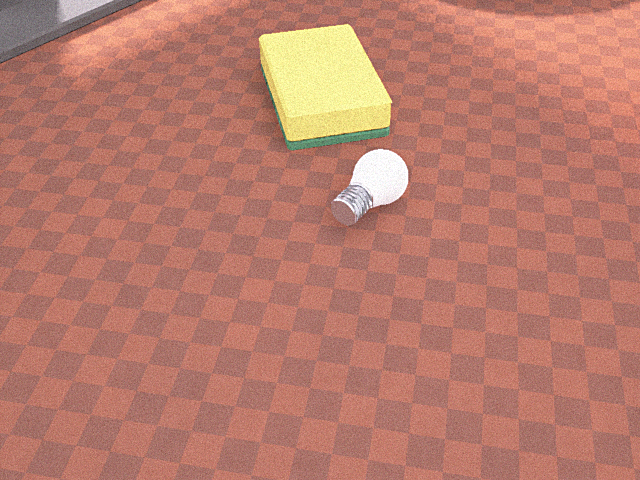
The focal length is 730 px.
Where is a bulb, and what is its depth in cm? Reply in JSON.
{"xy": [371, 186], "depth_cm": 38.1}
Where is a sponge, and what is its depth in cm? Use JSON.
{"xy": [323, 87], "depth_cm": 44.2}
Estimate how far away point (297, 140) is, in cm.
43.7
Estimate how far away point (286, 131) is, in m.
0.433
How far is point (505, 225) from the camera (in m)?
0.391
